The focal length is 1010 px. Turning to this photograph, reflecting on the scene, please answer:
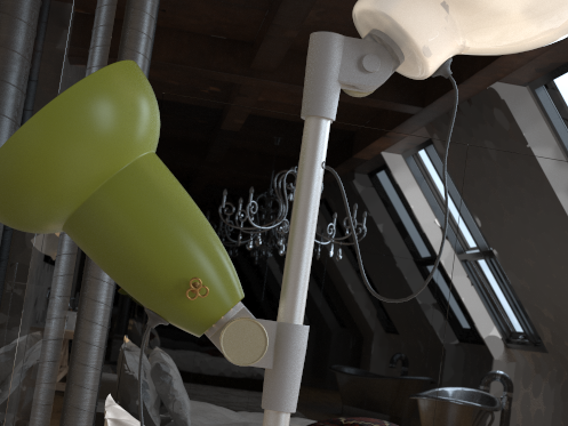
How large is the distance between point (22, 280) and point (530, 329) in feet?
10.3

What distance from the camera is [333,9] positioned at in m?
4.63

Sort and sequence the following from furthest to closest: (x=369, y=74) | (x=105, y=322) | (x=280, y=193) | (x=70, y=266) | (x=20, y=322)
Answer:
(x=280, y=193) → (x=105, y=322) → (x=70, y=266) → (x=20, y=322) → (x=369, y=74)

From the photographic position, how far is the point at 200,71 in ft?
14.8

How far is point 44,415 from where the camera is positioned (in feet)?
10.2

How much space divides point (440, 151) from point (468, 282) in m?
0.61

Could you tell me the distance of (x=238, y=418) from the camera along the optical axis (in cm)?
440

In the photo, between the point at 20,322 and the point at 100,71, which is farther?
the point at 20,322

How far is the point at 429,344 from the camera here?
4556 mm

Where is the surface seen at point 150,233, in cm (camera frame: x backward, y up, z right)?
(-82, -2, -11)

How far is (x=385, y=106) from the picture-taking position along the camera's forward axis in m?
4.62

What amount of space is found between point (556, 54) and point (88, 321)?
97.5 inches

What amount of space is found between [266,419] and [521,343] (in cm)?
394

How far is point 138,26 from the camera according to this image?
424cm

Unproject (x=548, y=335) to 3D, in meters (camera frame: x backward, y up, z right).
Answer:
(-4.64, -0.56, 1.22)

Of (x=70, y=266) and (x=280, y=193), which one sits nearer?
(x=70, y=266)

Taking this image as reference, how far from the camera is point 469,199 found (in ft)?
15.2

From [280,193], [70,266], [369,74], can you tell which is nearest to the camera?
[369,74]

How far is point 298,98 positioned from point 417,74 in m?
3.68

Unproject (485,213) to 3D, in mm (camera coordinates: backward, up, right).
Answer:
(-4647, 0, 926)

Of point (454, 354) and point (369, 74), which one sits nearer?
point (369, 74)

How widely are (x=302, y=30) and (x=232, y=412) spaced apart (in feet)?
5.69

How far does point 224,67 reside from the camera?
453cm
